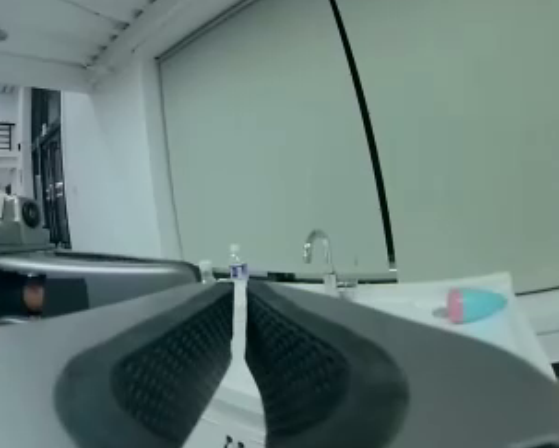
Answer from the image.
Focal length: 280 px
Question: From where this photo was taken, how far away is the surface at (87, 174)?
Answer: 300.8 centimetres.

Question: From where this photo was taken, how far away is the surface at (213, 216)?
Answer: 231.8 centimetres.

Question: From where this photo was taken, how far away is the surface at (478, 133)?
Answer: 128.3 centimetres.

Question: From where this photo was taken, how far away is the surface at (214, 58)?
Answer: 192.5 centimetres.

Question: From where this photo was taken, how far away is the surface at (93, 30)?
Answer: 189.7 centimetres.

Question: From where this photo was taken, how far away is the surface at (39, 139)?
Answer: 459.2 centimetres.

